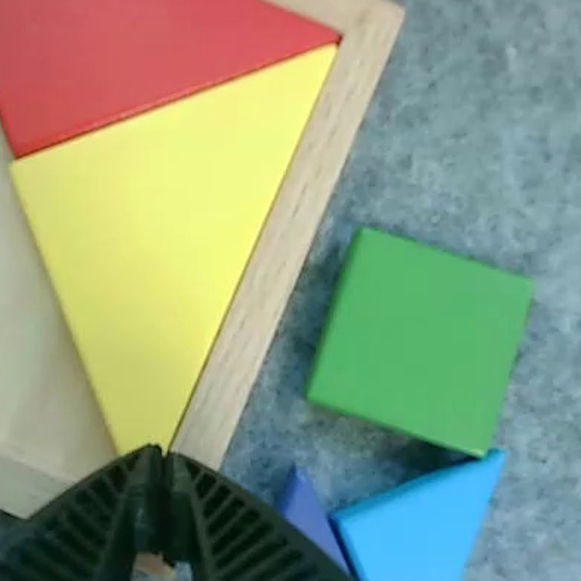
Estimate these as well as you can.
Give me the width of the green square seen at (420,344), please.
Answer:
about 3.5 cm
